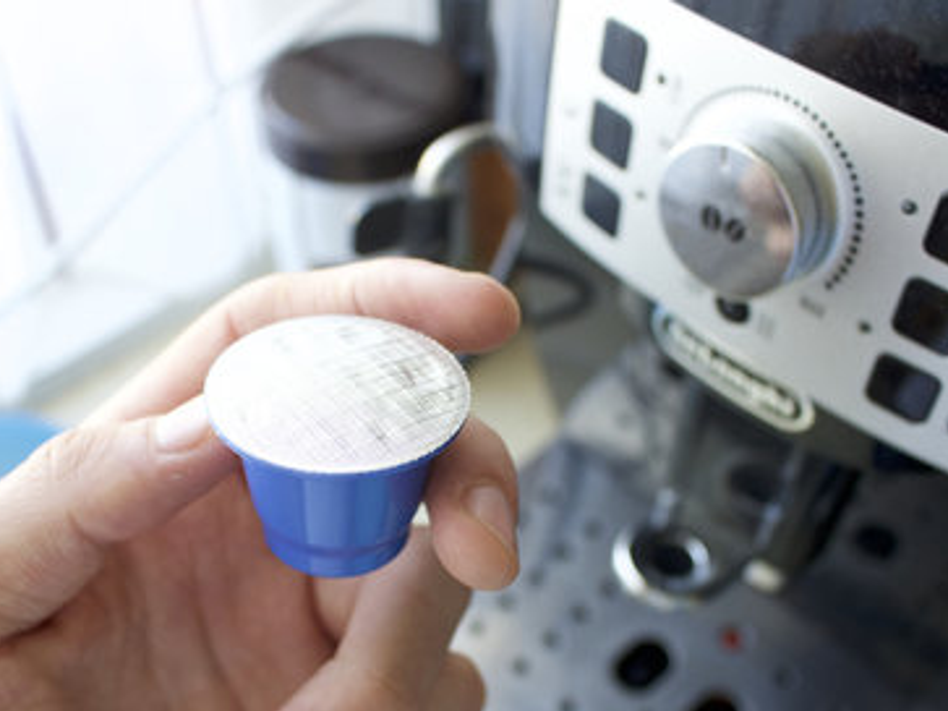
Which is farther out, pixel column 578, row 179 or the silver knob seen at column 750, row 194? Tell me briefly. I think pixel column 578, row 179.
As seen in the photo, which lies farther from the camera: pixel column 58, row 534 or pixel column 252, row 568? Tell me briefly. Pixel column 252, row 568 lies farther out.
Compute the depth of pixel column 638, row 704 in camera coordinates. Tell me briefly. Roughly 20.5 inches from the viewpoint.
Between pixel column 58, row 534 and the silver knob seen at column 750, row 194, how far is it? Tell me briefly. Somewhere around 6.8 inches.
